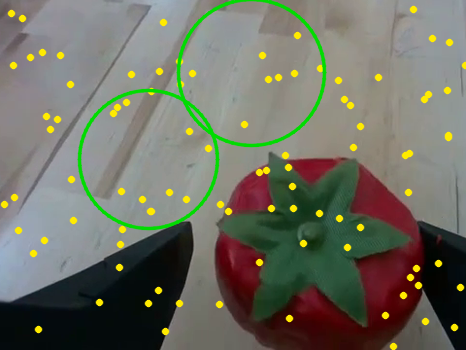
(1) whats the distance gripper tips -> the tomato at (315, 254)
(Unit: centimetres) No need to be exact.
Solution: 3 cm
